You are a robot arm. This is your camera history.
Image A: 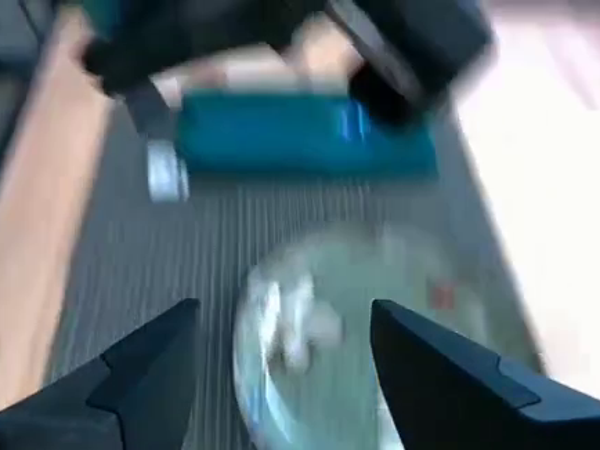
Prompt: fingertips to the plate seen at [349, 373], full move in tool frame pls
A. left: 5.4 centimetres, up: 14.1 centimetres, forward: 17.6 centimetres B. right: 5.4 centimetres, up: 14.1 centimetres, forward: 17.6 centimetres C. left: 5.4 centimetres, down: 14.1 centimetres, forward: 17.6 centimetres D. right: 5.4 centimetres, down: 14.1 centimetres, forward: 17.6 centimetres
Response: D

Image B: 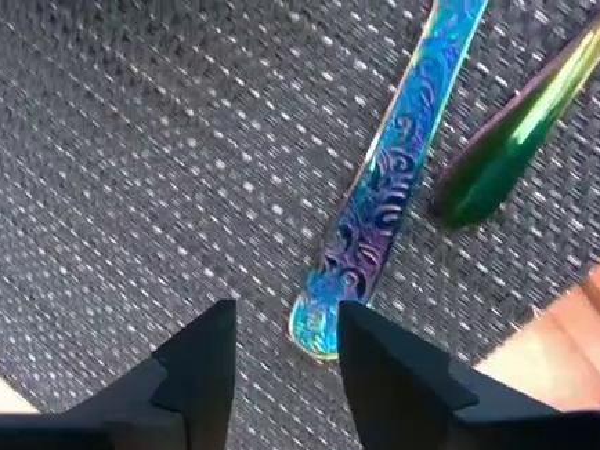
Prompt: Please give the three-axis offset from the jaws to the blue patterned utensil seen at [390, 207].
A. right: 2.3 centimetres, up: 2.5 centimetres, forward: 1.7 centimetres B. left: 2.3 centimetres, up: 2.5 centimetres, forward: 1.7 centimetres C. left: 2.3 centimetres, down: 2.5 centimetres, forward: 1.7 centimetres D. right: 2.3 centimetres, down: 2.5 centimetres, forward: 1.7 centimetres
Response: A

